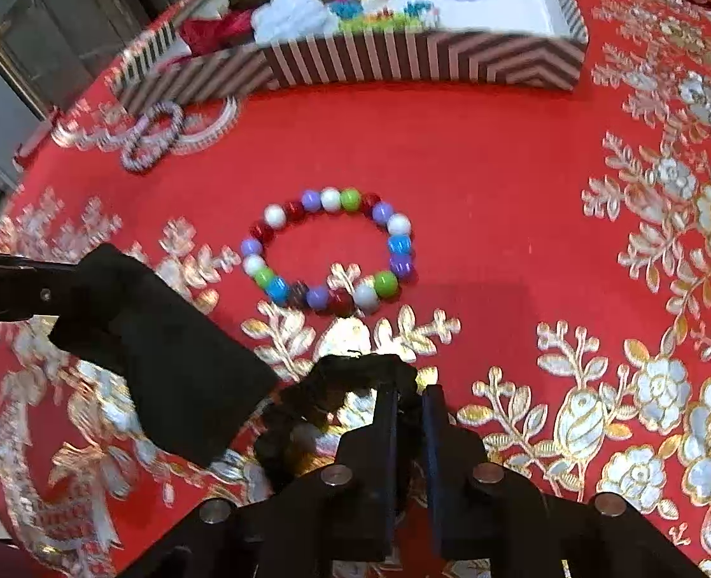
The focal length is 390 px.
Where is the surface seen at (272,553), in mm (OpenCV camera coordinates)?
(-16, 46, 56)

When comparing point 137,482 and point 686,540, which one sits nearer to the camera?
point 686,540

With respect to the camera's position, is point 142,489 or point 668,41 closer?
point 142,489

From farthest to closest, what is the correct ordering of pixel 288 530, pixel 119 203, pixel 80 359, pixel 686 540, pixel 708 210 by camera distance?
pixel 119 203 > pixel 80 359 > pixel 708 210 > pixel 686 540 > pixel 288 530

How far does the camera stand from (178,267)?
18.5 centimetres

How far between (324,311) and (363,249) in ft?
0.101

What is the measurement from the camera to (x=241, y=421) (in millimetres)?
133

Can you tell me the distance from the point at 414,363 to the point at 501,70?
16.3 centimetres

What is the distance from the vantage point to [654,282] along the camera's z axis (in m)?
0.128

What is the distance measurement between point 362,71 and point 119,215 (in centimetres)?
17.4

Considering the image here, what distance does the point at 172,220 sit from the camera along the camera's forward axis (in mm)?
200

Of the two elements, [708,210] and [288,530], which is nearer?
[288,530]

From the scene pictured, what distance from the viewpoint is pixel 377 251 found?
16.3 centimetres

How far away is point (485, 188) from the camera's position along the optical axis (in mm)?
165

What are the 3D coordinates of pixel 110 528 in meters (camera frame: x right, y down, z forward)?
(-0.124, 0.114, 0.138)

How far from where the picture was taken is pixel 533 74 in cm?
17.5

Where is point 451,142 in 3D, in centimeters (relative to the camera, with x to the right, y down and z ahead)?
(4.6, -7.3, 17.9)

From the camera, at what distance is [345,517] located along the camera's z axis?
70 mm

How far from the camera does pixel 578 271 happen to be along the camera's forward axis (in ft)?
0.456

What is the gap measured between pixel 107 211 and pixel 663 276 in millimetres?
316

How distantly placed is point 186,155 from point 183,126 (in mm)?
34

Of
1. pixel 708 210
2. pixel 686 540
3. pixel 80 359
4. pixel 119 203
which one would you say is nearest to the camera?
pixel 686 540
